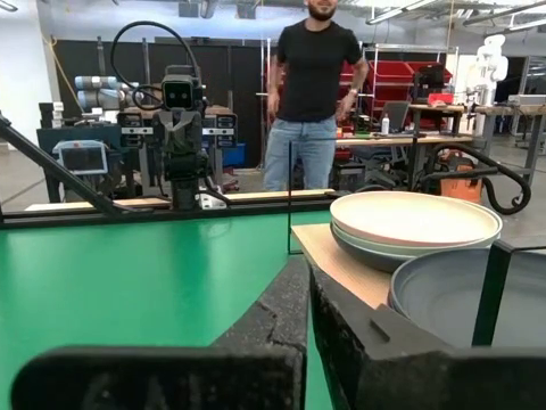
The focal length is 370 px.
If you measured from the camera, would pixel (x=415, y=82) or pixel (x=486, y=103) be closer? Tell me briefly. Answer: Pixel (x=486, y=103), by the look of it.
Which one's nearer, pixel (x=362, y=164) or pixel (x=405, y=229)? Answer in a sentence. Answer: The closer one is pixel (x=405, y=229).
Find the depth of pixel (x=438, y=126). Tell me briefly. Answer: About 12.6 ft.
